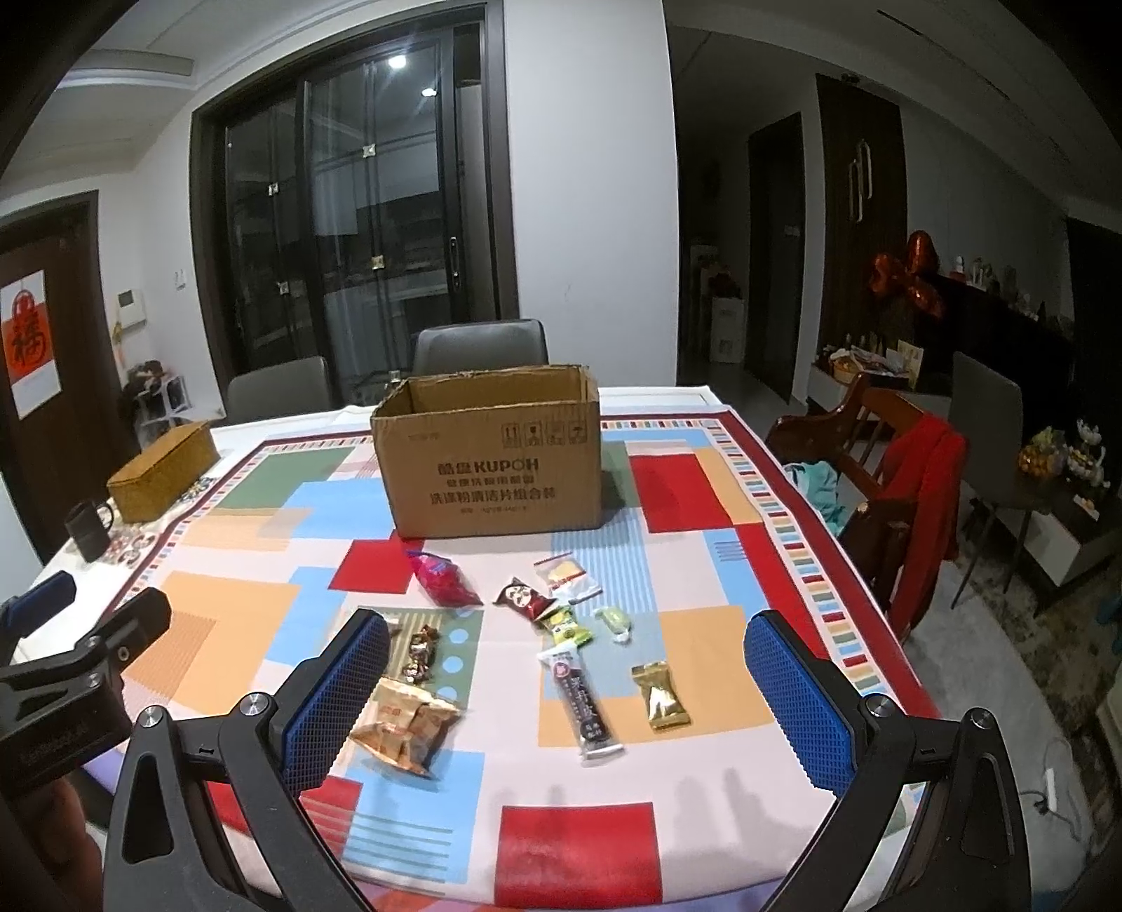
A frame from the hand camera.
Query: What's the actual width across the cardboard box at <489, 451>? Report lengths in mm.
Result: roughly 230 millimetres
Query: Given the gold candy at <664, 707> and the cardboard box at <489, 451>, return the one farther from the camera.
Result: The more distant is the cardboard box.
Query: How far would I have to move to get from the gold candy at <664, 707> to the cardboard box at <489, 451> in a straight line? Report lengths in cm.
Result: I'd say 28.3 centimetres.
